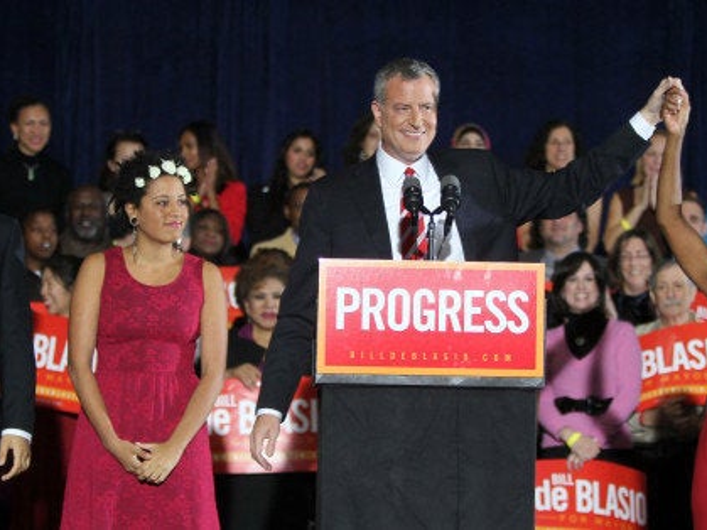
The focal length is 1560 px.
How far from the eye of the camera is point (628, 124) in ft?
13.7

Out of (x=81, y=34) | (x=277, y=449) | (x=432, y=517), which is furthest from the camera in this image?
(x=81, y=34)

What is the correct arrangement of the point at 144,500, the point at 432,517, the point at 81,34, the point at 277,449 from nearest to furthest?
the point at 432,517, the point at 144,500, the point at 277,449, the point at 81,34

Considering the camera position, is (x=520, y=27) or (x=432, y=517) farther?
(x=520, y=27)

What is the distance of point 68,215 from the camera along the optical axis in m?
7.66

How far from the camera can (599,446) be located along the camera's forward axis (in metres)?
6.13

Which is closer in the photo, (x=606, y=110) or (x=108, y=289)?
(x=108, y=289)

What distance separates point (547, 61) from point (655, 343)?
13.4 feet

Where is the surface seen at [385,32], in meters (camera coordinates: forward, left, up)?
(10.10, -0.21, 1.50)

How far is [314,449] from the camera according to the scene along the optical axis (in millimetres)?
5889

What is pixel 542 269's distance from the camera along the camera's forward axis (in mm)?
3526

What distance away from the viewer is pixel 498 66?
10198 mm

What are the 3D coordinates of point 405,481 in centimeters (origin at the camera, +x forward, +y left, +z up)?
(361, -12, -50)

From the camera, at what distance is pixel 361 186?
14.1ft

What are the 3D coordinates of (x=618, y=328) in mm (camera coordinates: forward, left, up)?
(6351, -1074, -257)

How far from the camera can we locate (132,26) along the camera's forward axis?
9900 millimetres

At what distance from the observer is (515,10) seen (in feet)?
33.5

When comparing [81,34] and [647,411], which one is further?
[81,34]

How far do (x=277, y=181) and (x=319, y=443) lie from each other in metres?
4.84

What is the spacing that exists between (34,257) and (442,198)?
4228mm

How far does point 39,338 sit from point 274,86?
393 centimetres

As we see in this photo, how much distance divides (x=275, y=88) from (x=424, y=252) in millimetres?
6041

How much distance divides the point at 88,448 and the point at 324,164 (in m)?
5.18
